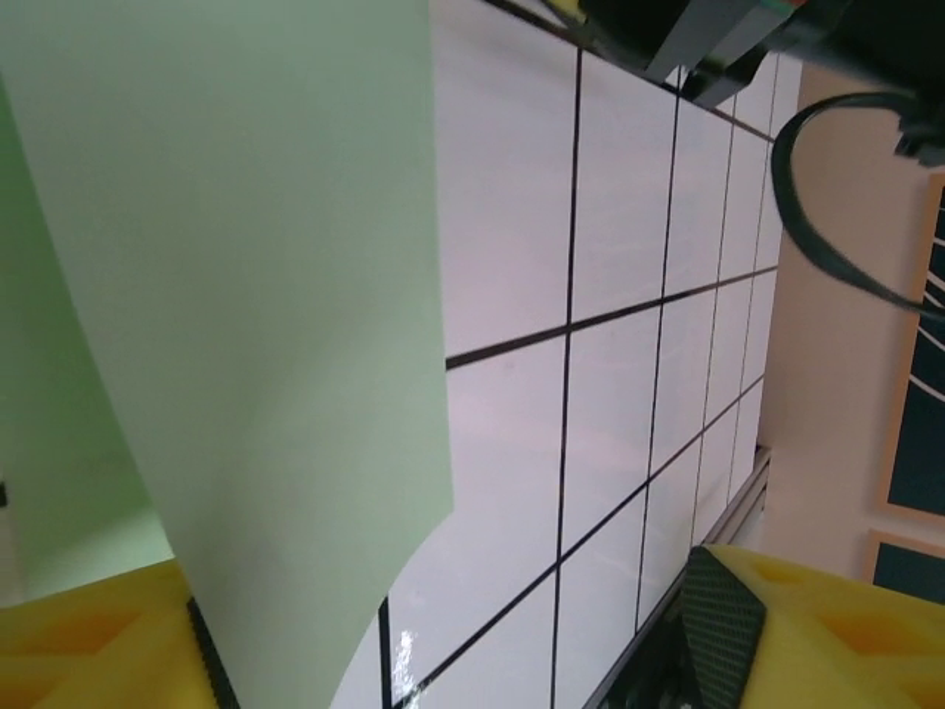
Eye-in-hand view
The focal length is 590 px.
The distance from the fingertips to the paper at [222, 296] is 6.9cm.
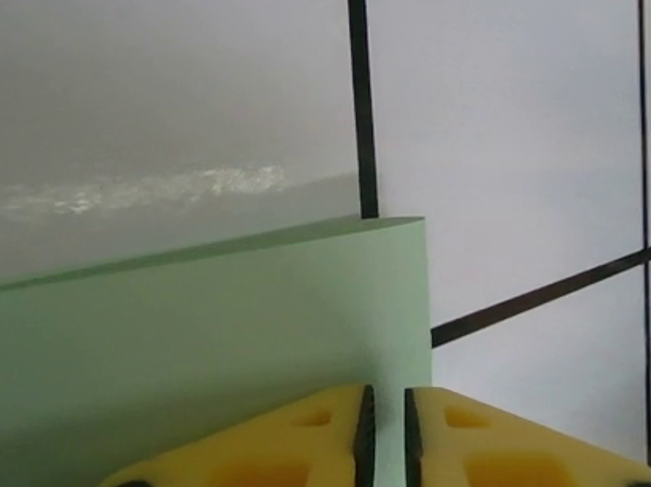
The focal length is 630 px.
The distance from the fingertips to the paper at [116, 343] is 4.1cm.
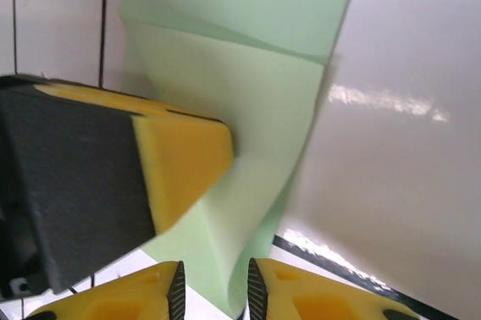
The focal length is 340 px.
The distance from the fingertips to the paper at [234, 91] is 6.3cm.
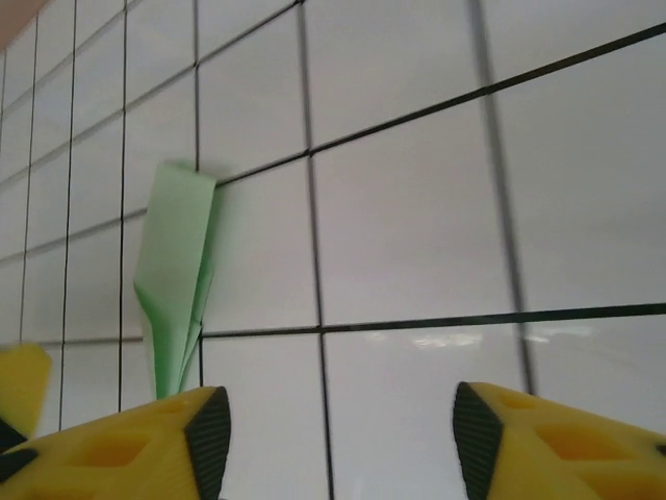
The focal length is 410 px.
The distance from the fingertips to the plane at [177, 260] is 23.5cm.
